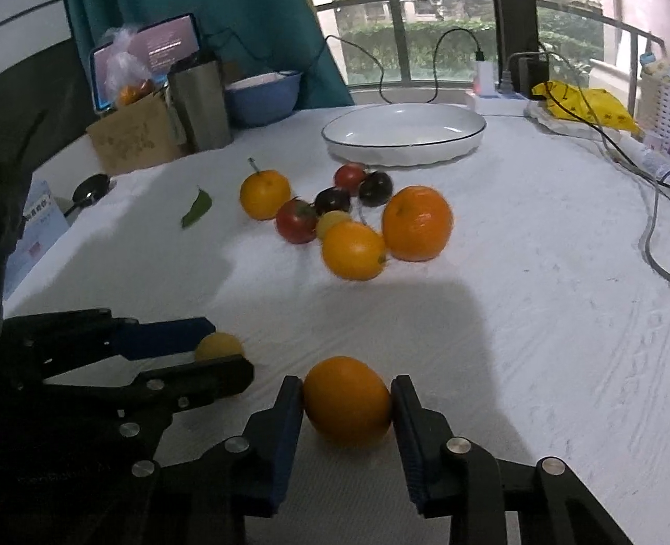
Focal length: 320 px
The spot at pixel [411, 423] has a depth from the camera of 0.083m.
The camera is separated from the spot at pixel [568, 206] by 0.199m.
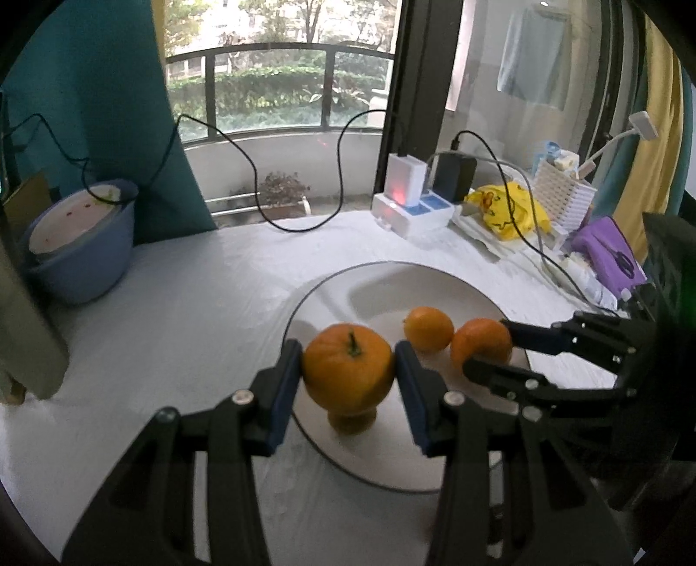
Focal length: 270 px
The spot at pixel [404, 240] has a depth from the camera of 0.305m.
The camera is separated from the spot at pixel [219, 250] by 0.258m.
